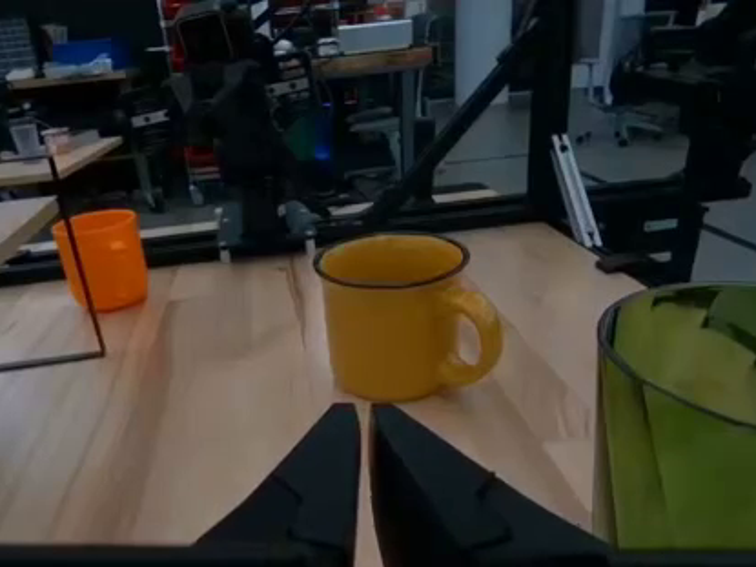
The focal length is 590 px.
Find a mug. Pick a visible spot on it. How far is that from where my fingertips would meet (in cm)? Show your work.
Where the fingertips would meet: pixel (373, 437), depth ≈ 11.0 cm
Mug: pixel (398, 299), depth ≈ 38.5 cm
Ahead = object depth − fingertip depth = 38.5 − 11.0 = 27.5 cm
Right of the fingertips ≈ 4.1 cm
Down from the fingertips ≈ -4.2 cm
Straight-line distance = √(ahead² + right² + down²) = √(27.5² + 4.1² + (-4.2)²) = 28.1 cm
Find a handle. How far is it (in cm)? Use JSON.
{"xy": [467, 301], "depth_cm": 39.3}
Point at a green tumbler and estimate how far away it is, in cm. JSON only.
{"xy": [745, 453], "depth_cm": 13.1}
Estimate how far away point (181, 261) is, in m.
0.76
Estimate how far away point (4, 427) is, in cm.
45.0
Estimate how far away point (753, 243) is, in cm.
271.2
